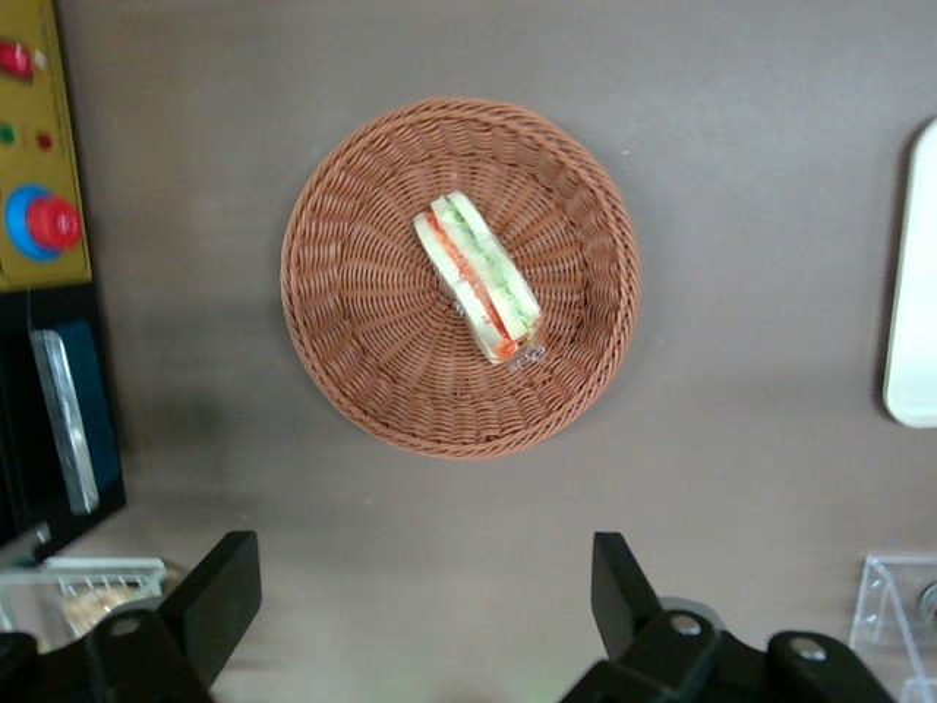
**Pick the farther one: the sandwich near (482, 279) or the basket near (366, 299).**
The basket is the more distant one.

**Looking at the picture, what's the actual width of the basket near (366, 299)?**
292 mm or so.

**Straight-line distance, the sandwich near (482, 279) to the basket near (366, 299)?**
approx 142 mm

